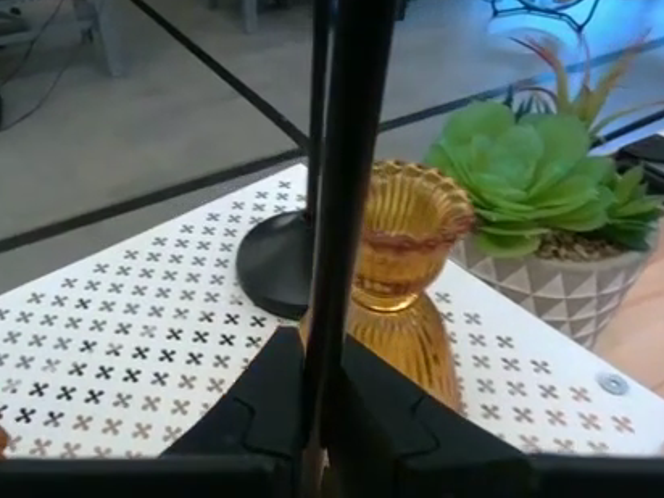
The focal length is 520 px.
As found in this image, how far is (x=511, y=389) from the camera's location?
0.207 meters

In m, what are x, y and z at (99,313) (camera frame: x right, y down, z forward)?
(-0.104, 0.029, 0.220)

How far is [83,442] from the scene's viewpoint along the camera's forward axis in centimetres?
17.6

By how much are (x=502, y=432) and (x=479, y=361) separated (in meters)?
0.031

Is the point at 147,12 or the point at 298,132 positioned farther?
the point at 147,12

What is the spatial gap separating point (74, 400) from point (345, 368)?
14.8 cm

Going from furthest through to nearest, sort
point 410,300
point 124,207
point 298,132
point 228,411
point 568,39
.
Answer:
point 568,39, point 298,132, point 124,207, point 410,300, point 228,411

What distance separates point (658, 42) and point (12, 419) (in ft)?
12.181

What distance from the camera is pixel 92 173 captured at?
6.762ft

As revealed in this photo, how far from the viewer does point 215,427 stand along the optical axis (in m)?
0.063

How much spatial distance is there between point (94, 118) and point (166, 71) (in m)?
0.585

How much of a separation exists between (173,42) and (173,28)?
0.235 meters

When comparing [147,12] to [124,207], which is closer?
[124,207]

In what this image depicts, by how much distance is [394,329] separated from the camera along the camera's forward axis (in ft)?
0.520

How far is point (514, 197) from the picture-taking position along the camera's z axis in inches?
10.96

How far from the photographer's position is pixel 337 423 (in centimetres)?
8.4

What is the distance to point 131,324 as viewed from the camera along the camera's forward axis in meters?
0.218

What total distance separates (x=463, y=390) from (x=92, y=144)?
2.369m

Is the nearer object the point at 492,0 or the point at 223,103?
the point at 223,103

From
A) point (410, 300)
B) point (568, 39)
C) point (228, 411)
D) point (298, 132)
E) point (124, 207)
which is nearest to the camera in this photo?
point (228, 411)

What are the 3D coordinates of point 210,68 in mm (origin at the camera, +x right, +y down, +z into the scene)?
(-678, -999, 2850)

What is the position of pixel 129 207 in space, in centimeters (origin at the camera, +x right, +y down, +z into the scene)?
(-77.1, -16.0, 191.1)

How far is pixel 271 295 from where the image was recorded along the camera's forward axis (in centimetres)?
22.4
